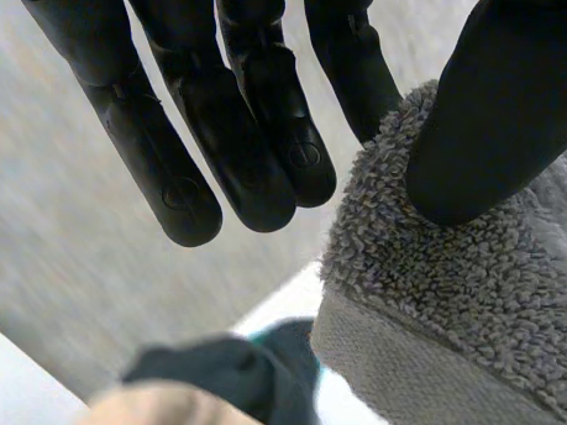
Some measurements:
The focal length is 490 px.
### If I drew a straight line from pixel (198, 366) to pixel (246, 387), how long would it be? (in centimeters) Answer in a sentence.
Going straight from pixel (198, 366) to pixel (246, 387) covers 8.9 centimeters.

### 60 centimeters: is pixel (211, 416) farther than that from the camera? Answer yes or no.
no

### From where this photo was taken, how far away is pixel (157, 389)? (in centimeters) Answer in a sentence.
The image puts pixel (157, 389) at a depth of 28.8 centimeters.

### Depth estimate for pixel (246, 387), please. (in centimeters) Answer in a sentence.
The range from the camera to pixel (246, 387) is 35.1 centimeters.

### Pixel (198, 366) is less than 30 centimeters from camera, true? Answer yes or no.
no

